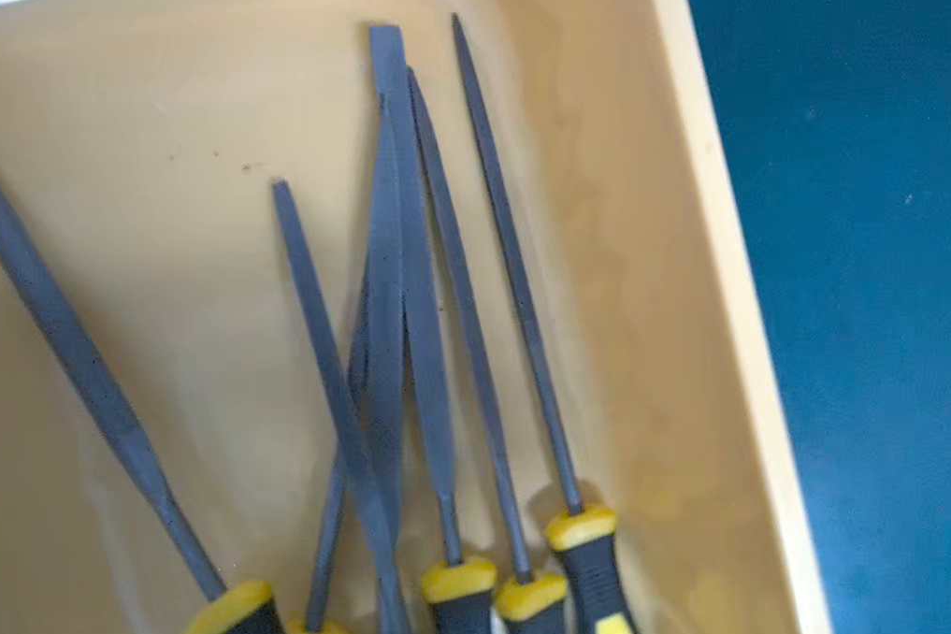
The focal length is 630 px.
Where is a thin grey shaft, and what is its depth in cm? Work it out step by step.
Pixel: (465, 57)
Edge pixels: (454, 16), (575, 513)
Span in pixels = sqrt((575 - 454)**2 + (513 - 16)**2) = 512 px
Real span ~ 11.4 cm
Depth = focal length * real span / span in pixels = 630 * 11.4 / 512 = 14.0 cm
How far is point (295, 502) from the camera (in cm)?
14.2
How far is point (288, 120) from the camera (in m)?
0.143
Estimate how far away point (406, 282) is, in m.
0.144
